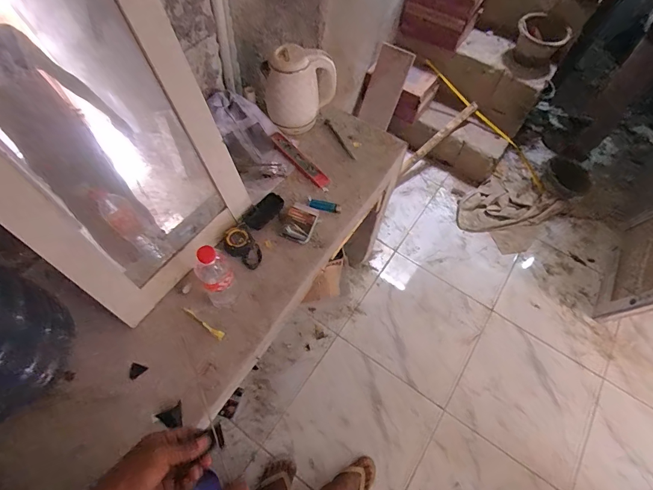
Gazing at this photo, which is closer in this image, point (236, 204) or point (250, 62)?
point (236, 204)

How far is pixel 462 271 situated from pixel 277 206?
1.089m

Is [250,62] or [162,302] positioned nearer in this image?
[162,302]

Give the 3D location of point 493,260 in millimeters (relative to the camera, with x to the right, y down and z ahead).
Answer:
(791, 73, 1745)

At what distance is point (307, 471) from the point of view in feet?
4.154

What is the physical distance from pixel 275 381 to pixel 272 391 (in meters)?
0.036

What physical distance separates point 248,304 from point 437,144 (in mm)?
1502

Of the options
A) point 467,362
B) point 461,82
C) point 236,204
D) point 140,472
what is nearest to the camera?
point 140,472

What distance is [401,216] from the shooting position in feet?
6.027

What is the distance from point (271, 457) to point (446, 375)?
2.366 feet

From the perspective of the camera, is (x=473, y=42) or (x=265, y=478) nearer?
(x=265, y=478)

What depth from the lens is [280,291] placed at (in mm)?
831

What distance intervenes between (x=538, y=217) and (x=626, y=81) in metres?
0.724

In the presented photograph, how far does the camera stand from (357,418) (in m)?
1.361

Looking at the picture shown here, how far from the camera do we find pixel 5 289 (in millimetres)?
634

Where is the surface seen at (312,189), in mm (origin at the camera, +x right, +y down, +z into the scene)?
(-37, -146, 978)

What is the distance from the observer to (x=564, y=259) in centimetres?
177.5

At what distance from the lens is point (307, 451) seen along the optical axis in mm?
1289

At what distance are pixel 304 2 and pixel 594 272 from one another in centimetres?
168.5

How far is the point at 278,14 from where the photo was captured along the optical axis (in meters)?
0.968

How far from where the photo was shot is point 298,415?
4.416 feet

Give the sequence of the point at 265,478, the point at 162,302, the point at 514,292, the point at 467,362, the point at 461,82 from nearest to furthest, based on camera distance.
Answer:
the point at 162,302, the point at 265,478, the point at 467,362, the point at 514,292, the point at 461,82

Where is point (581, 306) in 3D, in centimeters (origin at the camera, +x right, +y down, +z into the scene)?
(112.9, 27.1, 163.7)
